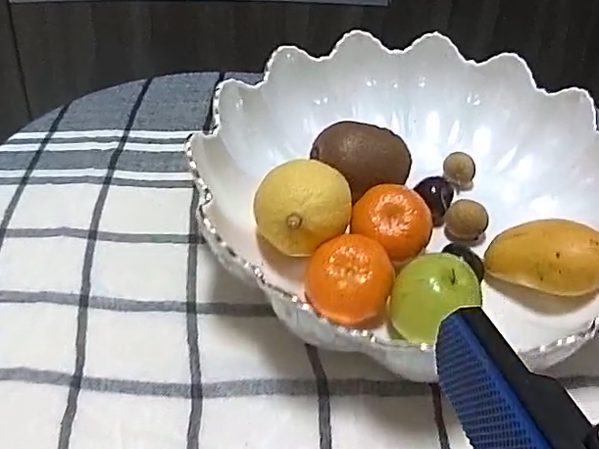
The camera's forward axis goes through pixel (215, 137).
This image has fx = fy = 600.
Question: Where is the mango located with respect to the camera? Answer as x, y, z in metres, with axes x right, y down, z forward.
Answer: (0.178, 0.059, 0.281)

Question: Assuming the axes x right, y down, z forward, what is the location of the lemon in metres relative to the camera?
Answer: (0.045, 0.030, 0.304)

Question: Using a camera-centered coordinate system with x right, y down, z forward, where is the green apple, in metres?
Answer: (0.105, 0.070, 0.267)

